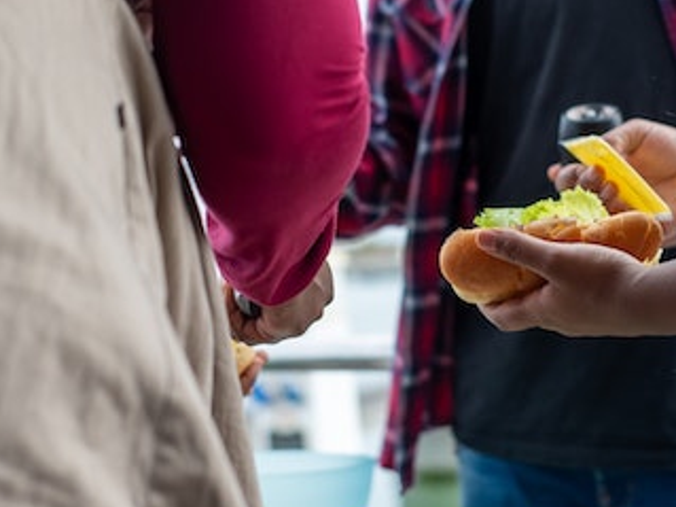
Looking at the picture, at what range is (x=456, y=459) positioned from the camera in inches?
105

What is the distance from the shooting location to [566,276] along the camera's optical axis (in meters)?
1.33

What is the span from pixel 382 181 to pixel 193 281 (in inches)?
61.3

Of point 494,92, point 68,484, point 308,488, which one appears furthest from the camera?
point 494,92

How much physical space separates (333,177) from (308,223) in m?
0.05

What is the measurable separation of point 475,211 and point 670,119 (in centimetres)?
33

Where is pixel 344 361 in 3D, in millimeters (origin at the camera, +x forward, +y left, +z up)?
(3392, -13, -216)

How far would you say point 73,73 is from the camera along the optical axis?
3.32 ft

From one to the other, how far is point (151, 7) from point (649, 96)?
1337 millimetres

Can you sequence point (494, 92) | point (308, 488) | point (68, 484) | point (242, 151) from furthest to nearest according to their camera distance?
point (494, 92)
point (308, 488)
point (242, 151)
point (68, 484)

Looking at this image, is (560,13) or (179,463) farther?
(560,13)

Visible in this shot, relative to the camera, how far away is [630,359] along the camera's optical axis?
2.35 meters

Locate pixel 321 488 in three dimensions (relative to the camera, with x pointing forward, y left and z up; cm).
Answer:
(208, 2, -29)

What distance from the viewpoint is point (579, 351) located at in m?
2.38

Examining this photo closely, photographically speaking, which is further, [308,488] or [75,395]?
[308,488]

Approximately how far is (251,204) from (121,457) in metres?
0.26

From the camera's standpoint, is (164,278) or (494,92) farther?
(494,92)

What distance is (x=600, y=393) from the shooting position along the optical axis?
235cm

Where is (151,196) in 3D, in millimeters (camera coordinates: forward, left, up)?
(1084, 118, 36)

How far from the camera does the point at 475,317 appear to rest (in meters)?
2.50

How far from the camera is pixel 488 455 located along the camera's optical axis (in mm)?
2435

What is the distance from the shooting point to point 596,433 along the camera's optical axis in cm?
233

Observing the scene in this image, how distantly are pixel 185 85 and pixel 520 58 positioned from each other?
1413mm
